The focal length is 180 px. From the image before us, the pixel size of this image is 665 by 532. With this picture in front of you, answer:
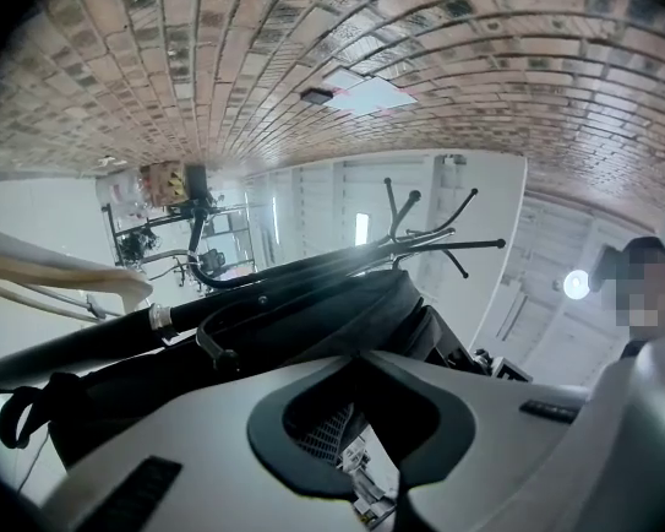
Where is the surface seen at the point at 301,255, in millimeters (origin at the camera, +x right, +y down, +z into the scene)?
(-722, -245, 4352)

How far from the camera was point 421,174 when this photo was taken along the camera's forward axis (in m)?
1.70

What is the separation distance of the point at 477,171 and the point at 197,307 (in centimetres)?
157.5

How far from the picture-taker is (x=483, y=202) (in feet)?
3.35

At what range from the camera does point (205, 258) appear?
3.61 metres

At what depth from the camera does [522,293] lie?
2.40 meters

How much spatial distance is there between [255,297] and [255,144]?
149.1 centimetres

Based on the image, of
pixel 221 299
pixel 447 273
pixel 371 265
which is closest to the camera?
pixel 221 299

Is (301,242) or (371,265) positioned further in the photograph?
(301,242)

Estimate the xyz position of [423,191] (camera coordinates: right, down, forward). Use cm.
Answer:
(88.4, -73.9, 162.0)

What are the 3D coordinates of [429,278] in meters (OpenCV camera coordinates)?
(1.118, 0.153, 1.967)

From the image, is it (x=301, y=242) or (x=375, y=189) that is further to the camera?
(x=301, y=242)

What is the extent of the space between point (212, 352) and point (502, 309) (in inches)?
175.57

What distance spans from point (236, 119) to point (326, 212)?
2.60 m

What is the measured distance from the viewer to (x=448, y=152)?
45.00 inches

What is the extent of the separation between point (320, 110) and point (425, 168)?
1301 mm

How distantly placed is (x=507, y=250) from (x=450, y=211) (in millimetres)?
730

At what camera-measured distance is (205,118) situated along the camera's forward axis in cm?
60.0

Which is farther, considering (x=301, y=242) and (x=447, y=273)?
(x=301, y=242)

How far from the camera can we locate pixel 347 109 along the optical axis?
24.62 inches

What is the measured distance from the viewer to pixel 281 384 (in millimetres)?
74

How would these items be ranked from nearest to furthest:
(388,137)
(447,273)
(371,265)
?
(371,265) → (388,137) → (447,273)

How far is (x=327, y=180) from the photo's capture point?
3.01m
